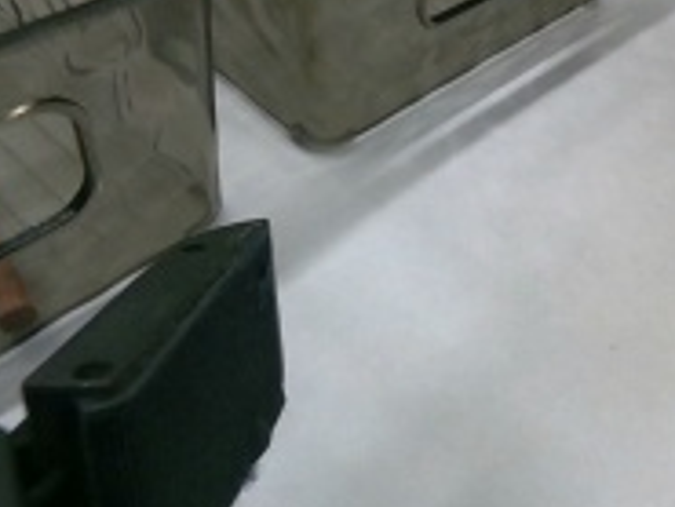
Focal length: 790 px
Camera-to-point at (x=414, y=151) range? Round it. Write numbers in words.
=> Twenty-four centimetres
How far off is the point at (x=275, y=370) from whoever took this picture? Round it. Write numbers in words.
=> Ten centimetres
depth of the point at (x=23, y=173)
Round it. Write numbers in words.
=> Twenty-two centimetres
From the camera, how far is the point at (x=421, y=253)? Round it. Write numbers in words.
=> Twenty-one centimetres
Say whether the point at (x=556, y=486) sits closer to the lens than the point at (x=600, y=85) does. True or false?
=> True
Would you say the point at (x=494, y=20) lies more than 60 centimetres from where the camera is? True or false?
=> False
